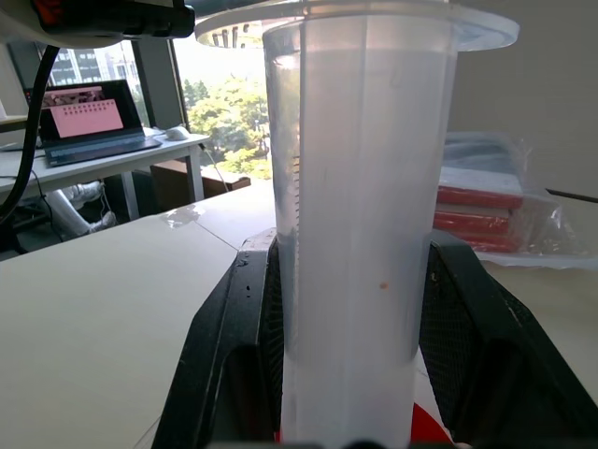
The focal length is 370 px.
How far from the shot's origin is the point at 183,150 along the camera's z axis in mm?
1132

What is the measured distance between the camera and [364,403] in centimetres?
8.5

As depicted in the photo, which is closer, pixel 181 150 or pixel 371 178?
pixel 371 178

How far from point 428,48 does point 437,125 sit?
0.046 ft

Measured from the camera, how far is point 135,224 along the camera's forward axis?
22.46 inches

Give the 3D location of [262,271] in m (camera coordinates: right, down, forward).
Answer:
(-0.006, 0.010, 0.076)

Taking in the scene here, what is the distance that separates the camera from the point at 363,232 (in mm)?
72

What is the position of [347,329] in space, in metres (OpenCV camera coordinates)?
(0.012, 0.023, 0.079)

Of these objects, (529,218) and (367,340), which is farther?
(529,218)

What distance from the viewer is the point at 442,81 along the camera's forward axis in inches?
2.68

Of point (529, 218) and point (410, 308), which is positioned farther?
point (529, 218)

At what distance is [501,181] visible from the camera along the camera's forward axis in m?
0.394

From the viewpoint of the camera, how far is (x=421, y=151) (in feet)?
0.229

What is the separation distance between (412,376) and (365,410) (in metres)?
0.014

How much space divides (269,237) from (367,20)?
51 mm

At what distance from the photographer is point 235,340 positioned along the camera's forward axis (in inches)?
2.40
